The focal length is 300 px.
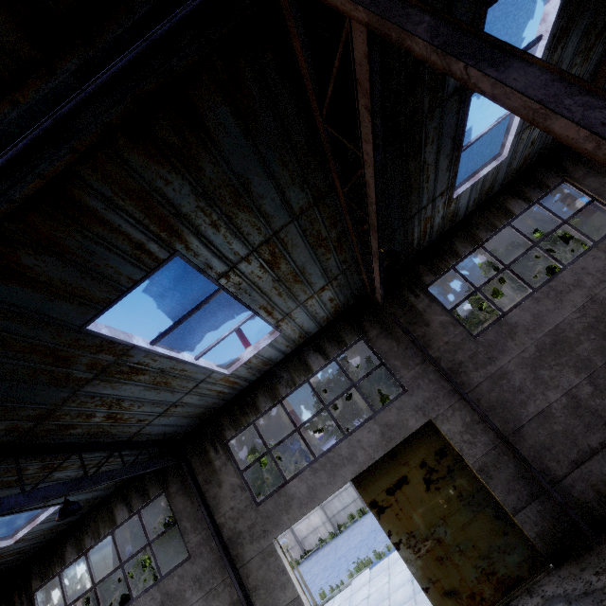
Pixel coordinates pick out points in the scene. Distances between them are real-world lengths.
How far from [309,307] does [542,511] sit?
24.5ft

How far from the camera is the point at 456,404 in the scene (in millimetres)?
8336

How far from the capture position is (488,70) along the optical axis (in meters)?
1.81

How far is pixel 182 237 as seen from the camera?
463cm

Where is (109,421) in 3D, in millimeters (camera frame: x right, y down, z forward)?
(-4543, 2788, 7109)

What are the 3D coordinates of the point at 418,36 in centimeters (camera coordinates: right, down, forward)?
(77, -176, 200)

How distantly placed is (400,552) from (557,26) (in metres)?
12.2

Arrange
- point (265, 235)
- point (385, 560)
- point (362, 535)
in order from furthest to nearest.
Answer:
point (362, 535) > point (385, 560) > point (265, 235)

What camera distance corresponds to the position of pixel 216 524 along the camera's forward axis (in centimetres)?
897

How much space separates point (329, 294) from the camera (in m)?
8.61

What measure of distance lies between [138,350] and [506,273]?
33430 mm

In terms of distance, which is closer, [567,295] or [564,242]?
[567,295]

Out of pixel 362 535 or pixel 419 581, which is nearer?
pixel 419 581

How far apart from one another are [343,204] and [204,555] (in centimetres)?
1037

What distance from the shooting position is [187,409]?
29.1 ft

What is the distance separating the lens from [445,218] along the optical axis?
920cm

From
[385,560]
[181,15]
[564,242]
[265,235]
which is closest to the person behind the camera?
[181,15]

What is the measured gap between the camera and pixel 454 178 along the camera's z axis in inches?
305

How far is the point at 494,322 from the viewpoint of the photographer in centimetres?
877

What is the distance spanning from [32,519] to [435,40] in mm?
13664

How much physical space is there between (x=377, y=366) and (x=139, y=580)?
3673 cm

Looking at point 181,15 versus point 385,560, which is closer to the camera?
point 181,15

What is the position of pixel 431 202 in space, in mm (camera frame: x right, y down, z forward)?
(3401, -2673, 8031)
